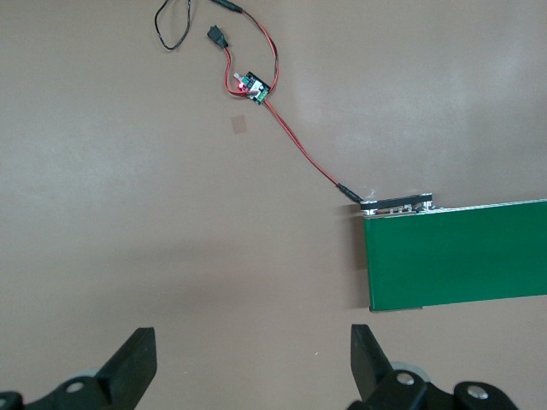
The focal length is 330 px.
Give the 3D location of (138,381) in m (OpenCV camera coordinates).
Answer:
(-0.055, 0.069, 0.132)

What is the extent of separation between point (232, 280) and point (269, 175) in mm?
202

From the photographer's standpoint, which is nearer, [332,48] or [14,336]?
[332,48]

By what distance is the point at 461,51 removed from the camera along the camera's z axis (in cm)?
54.7

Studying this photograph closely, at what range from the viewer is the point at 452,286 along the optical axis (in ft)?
1.689

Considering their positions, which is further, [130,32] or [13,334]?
[13,334]

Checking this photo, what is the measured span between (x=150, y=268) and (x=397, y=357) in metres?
0.481

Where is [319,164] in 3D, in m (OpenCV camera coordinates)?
(0.075, -0.077, 0.576)

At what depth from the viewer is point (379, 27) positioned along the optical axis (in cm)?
54.8

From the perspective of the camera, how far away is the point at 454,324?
0.593 m

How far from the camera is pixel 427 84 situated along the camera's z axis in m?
0.554

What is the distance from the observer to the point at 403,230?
513 mm

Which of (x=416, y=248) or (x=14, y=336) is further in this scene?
(x=14, y=336)

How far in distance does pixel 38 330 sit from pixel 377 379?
72.6 centimetres

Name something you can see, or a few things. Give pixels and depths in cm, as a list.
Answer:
- small circuit board (254, 85): 55.8 cm
- long dark-green conveyor belt (453, 257): 51.2 cm

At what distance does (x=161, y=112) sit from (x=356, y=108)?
33.9 cm

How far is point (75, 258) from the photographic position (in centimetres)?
60.9

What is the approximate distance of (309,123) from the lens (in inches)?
22.43
